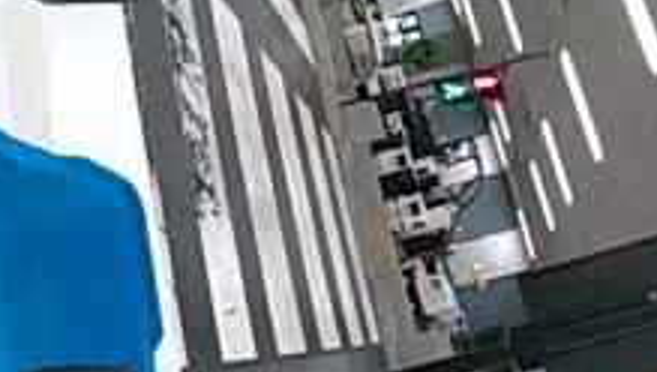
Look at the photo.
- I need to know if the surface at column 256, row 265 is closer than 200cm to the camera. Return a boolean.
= false
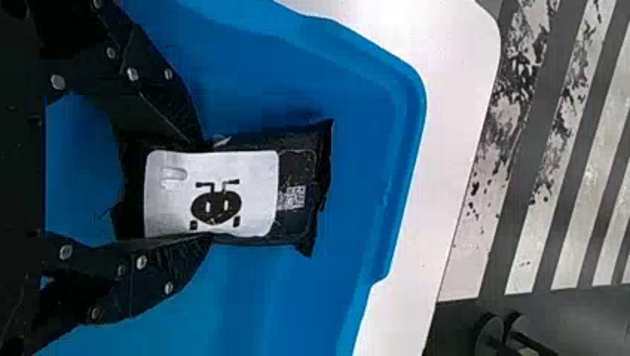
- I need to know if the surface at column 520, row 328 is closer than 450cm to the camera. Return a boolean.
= true
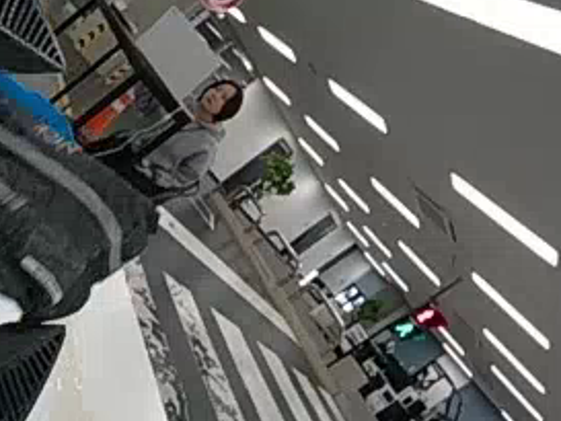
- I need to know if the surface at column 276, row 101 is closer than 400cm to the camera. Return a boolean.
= false
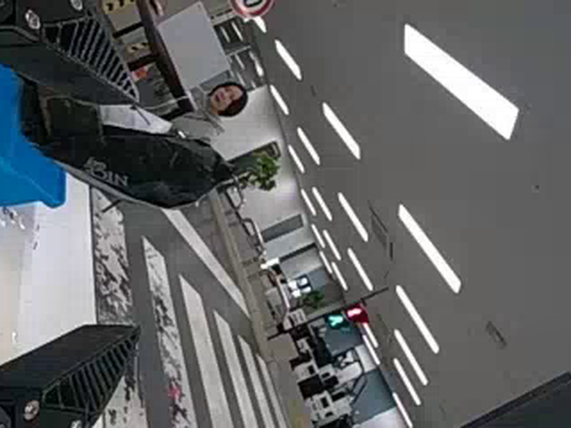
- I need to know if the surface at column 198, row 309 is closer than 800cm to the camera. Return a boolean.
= true
